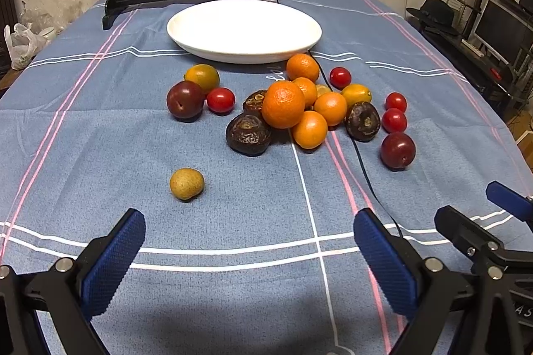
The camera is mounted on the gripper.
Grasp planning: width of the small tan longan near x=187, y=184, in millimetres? Approximately 29 millimetres
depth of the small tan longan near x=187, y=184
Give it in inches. Approximately 7.7 inches
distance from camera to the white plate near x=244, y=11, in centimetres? Approximately 47.3 centimetres
